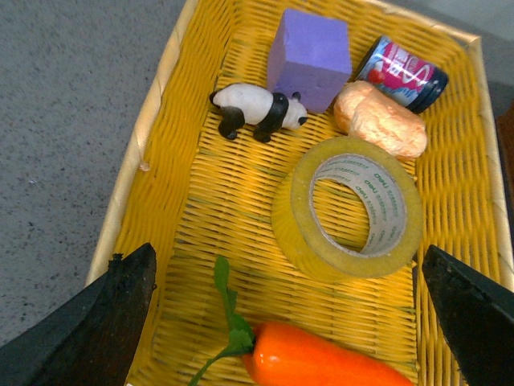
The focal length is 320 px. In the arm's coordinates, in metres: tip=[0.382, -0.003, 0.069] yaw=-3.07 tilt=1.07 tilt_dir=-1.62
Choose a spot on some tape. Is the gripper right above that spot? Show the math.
Tape: pixel (354, 162)
Spot straight below the gripper: (227, 319)
Offset right in the picture: about 0.094 m
Offset up in the picture: about 0.123 m
Picture right, in the arm's axes = (cos(yaw), sin(yaw)) = (cos(-3.07), sin(-3.07)) = (-0.997, -0.072)
Picture up, in the arm's axes = (-sin(yaw), cos(yaw)) = (0.072, -0.997)
Move = offset right * picture right + offset up * picture up = 0.094 * (-0.997, -0.072) + 0.123 * (0.072, -0.997) = (-0.085, -0.129) m
Target = tip + move = (0.382, -0.003) + (-0.085, -0.129) = (0.297, -0.132) m
Length of the move = sqrt((-0.085)^2 + (-0.129)^2) = 0.154 m
Lined up (within 0.02 m)? 0.154 >= 0.02, so no
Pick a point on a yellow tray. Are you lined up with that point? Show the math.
Yellow tray: pixel (193, 192)
Spot straight below the gripper: (227, 319)
Offset right in the picture: about -0.030 m
Offset up in the picture: about 0.098 m
Picture right, in the arm's axes = (cos(yaw), sin(yaw)) = (cos(-3.07), sin(-3.07)) = (-0.997, -0.072)
Picture up, in the arm's axes = (-sin(yaw), cos(yaw)) = (0.072, -0.997)
Move = offset right * picture right + offset up * picture up = -0.030 * (-0.997, -0.072) + 0.098 * (0.072, -0.997) = (0.037, -0.096) m
Target = tip + move = (0.382, -0.003) + (0.037, -0.096) = (0.419, -0.099) m
Length of the move = sqrt(0.037^2 + (-0.096)^2) = 0.103 m
Lined up (within 0.02 m)? 0.103 >= 0.02, so no
